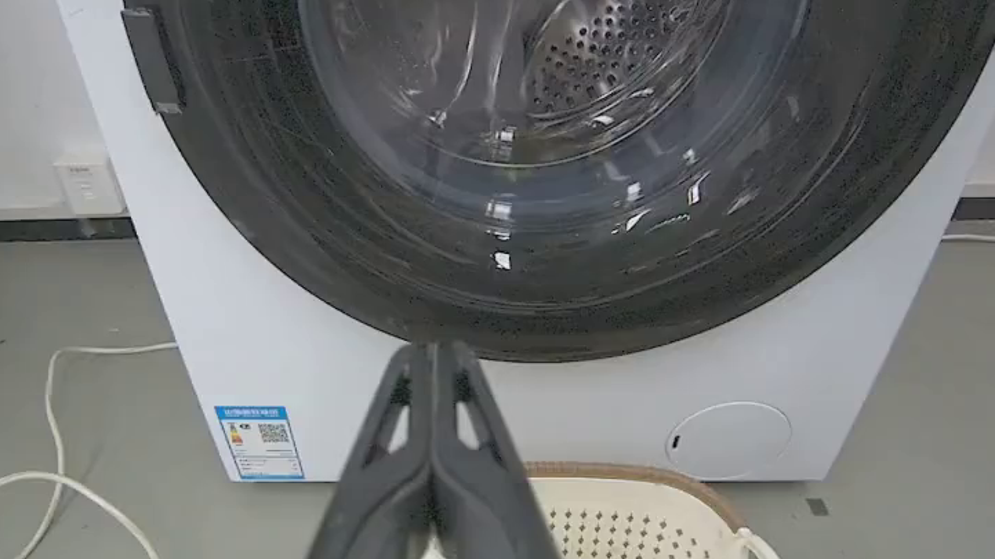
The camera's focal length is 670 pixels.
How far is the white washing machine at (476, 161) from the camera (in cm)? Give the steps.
Actual span ≈ 59.6 cm
Edge pixels: (112, 161), (972, 161)
Span in pixels = 972 - 112 = 860 px
Depth = focal length × actual span / span in pixels = 670 × 59.6 / 860 = 46.4 cm
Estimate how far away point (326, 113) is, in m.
0.46
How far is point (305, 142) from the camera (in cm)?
44.9
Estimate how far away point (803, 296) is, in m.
0.52
